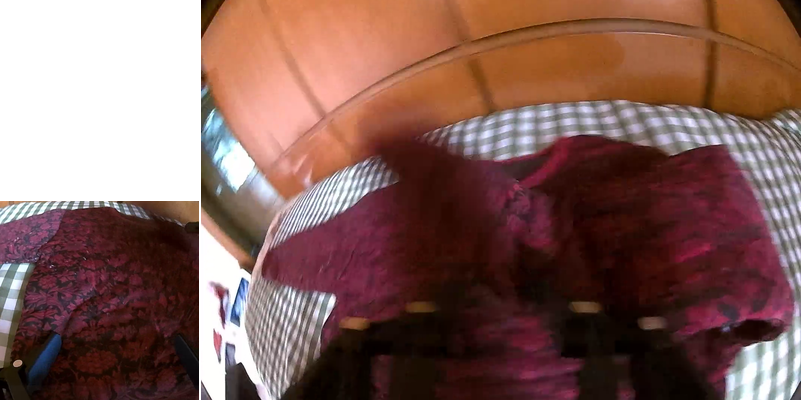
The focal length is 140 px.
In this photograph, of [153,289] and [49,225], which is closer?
[153,289]

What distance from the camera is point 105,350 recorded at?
0.350 ft

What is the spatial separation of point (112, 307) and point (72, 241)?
119mm

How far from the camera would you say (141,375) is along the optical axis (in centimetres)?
9.5

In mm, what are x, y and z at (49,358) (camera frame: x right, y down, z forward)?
(-36, 40, 86)

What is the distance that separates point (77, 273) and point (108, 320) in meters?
0.063

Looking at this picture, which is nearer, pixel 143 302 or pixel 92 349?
pixel 92 349

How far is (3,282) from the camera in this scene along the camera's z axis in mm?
157

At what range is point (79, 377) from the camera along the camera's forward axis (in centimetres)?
9.1

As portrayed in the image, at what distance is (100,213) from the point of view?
0.254 meters

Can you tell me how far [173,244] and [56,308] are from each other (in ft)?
0.792

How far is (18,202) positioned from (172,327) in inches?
21.78

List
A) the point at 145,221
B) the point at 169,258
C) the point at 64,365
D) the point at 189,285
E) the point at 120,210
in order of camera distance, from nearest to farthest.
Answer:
the point at 64,365, the point at 189,285, the point at 169,258, the point at 145,221, the point at 120,210

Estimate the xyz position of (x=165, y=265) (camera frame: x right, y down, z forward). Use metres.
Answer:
(0.095, -0.051, 0.181)

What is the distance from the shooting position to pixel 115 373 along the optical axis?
0.313ft

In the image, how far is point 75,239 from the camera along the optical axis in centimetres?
18.9

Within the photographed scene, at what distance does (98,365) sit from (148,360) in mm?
42

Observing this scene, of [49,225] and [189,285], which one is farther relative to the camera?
[49,225]

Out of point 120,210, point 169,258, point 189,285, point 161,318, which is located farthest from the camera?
point 120,210

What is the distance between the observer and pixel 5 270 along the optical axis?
6.63 inches

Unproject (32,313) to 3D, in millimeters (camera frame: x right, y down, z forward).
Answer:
(-60, 11, 114)

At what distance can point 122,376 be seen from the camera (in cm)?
9.4

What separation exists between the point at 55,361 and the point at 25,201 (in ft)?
1.643
